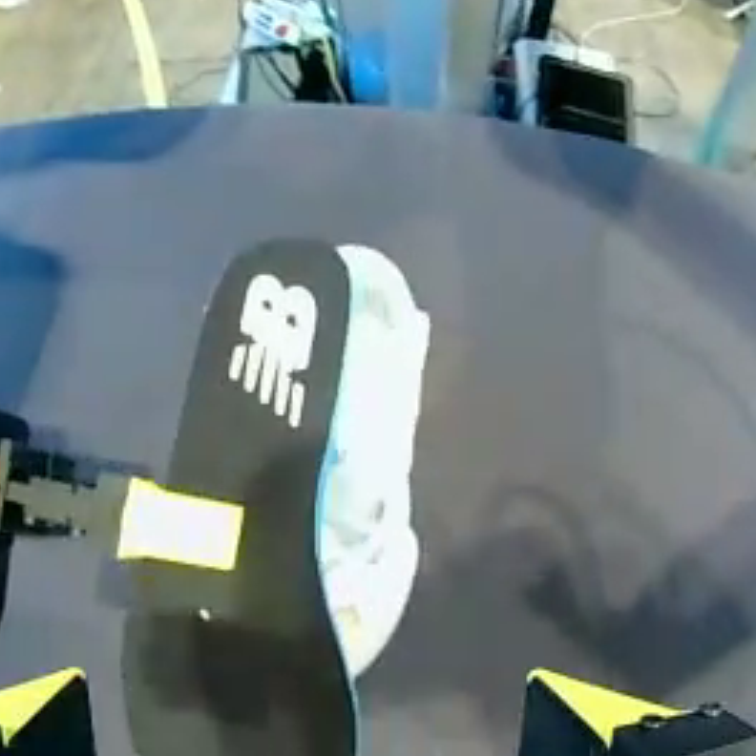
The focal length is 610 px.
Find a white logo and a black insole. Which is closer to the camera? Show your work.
White logo: pixel (279, 316), depth ~ 22.6 cm
Black insole: pixel (236, 694), depth ~ 20.4 cm
Depths: 20.4 < 22.6
Closer to the camera: black insole
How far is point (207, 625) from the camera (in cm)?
20.8
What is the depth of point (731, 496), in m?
0.406
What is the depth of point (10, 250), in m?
0.533
